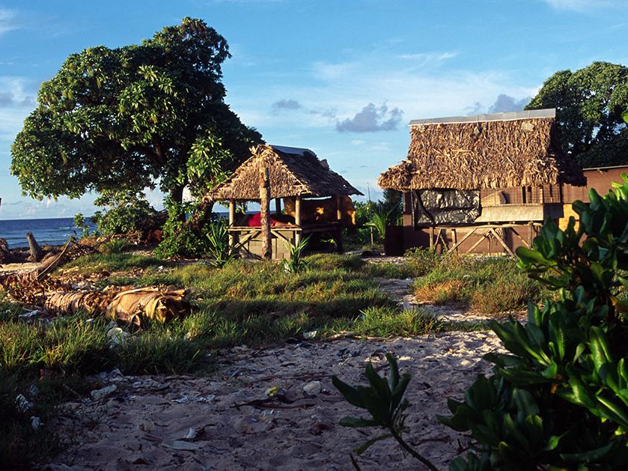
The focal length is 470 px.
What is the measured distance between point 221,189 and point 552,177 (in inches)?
366

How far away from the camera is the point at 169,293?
609cm

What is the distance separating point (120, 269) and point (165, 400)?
9560 mm

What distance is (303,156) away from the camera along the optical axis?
16.0 m

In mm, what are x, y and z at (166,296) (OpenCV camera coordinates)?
(-1860, 775, 5880)

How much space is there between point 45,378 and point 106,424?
0.81 meters

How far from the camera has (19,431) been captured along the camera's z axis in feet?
8.26

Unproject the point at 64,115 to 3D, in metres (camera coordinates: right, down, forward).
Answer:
(-8.27, -3.97, 15.47)

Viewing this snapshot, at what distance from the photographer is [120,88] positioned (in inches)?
628

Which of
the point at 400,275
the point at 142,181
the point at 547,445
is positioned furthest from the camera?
the point at 142,181

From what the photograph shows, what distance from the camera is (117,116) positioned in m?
15.2

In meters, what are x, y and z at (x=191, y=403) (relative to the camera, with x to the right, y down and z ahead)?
(-0.88, 1.20, 3.33)

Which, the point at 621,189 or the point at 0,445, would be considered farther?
the point at 0,445

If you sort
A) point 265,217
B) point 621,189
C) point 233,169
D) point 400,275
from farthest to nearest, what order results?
point 233,169 > point 265,217 > point 400,275 > point 621,189

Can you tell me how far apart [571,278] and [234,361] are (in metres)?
3.59

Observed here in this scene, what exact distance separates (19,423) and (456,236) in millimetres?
12771

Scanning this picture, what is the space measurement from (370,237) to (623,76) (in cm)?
1707

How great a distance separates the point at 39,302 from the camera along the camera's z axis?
7.12 m

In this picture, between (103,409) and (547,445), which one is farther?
(103,409)

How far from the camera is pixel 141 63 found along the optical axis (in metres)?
16.2

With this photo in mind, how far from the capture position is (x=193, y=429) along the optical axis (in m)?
2.91

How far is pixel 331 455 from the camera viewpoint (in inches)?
104
